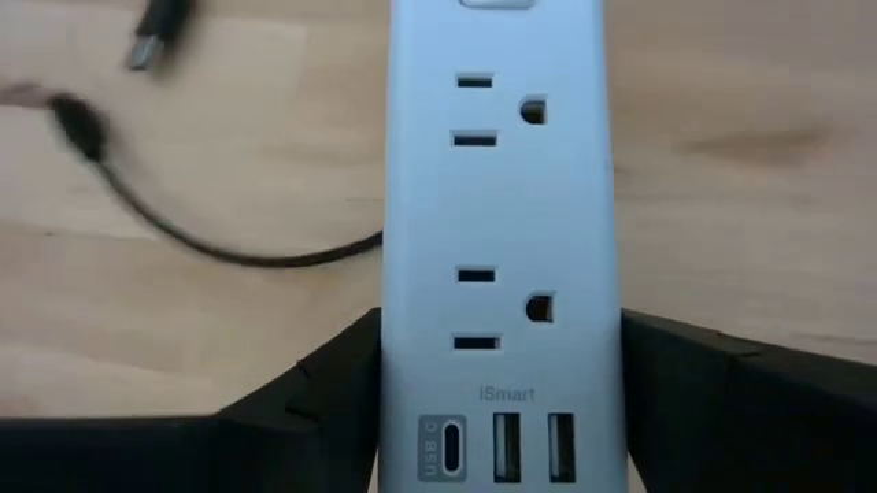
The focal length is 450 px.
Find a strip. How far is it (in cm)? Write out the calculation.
Pixel: (500, 234)
Edges: (383, 246), (614, 246)
Size in the image = 614 - 383 = 231 px
Physical size ≈ 4.4 cm
Distance from the camera = focal length × physical size / size in the image = 450 × 4.4 / 231 = 8.6 cm
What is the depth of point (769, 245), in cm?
14.1
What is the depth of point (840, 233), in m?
0.140
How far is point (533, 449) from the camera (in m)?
0.076
